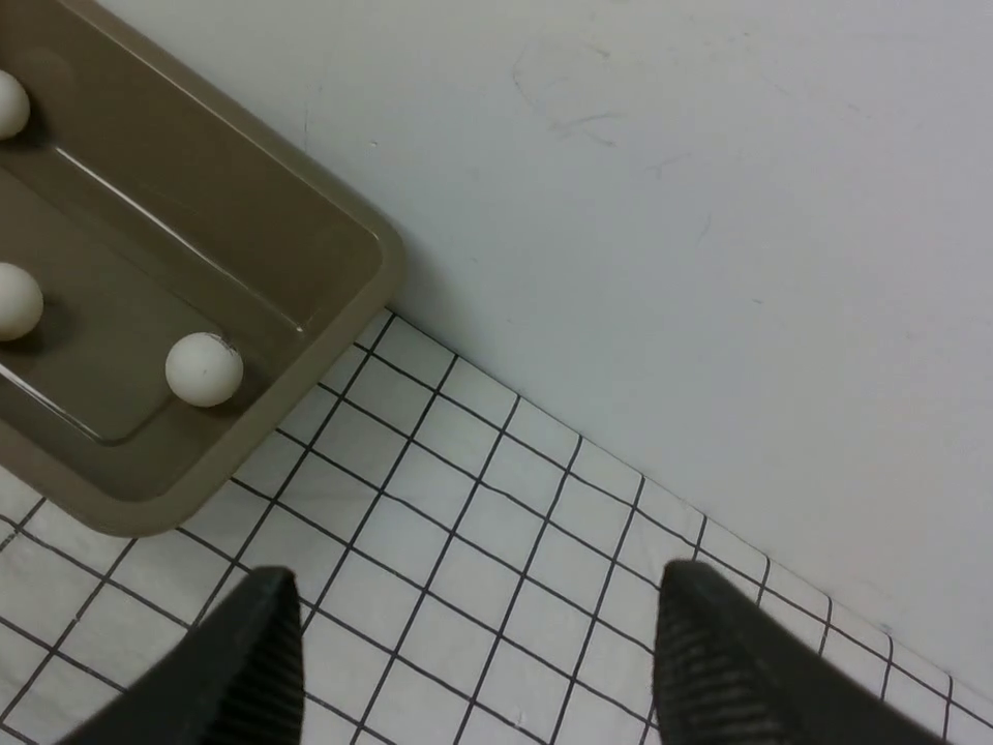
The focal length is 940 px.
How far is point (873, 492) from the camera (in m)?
0.525
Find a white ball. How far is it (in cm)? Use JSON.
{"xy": [203, 365], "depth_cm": 48.8}
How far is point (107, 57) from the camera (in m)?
0.511
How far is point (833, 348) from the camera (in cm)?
46.9
